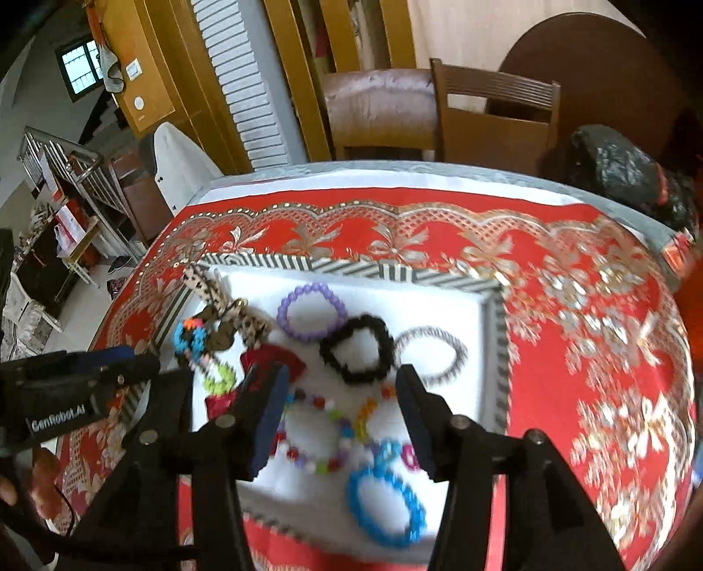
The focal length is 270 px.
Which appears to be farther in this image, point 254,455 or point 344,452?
point 344,452

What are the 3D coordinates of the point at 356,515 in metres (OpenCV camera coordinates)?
(0.012, 0.156, 0.149)

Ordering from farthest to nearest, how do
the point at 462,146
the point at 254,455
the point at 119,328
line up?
the point at 462,146
the point at 119,328
the point at 254,455

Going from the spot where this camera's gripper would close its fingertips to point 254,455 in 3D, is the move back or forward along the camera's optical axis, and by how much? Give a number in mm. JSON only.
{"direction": "back", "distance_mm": 61}

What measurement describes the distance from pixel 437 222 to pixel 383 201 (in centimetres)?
8.4

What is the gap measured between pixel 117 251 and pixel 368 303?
2.760 metres

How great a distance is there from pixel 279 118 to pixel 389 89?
0.449 metres

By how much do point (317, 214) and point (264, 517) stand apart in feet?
1.163

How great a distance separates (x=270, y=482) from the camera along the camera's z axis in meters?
0.174

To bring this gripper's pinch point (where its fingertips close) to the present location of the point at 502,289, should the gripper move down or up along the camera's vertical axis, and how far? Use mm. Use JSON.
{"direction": "up", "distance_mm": 46}

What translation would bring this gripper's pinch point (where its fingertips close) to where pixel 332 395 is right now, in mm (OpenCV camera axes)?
(-7, 41, 82)

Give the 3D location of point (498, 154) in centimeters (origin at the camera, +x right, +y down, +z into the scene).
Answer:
(45.7, -41.9, 59.0)

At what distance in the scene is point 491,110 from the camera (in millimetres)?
644

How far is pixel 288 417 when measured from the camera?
20.5cm

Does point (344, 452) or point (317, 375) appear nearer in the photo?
point (344, 452)

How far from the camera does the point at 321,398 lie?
20.9 centimetres

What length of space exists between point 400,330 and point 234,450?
18.7cm

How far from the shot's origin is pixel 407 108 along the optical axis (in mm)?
634

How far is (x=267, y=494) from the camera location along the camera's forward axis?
0.168 metres

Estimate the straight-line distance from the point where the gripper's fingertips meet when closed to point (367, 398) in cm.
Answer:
8.8

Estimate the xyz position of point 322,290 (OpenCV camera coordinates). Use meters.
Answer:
(-0.017, -0.010, 0.273)

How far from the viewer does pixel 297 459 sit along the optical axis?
183 mm

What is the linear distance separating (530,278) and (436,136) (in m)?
0.635

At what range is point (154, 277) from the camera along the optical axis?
36.2cm

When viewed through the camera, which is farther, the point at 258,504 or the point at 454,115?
the point at 454,115

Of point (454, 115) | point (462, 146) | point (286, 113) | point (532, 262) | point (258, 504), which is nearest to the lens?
point (258, 504)

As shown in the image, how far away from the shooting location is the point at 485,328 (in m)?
0.218
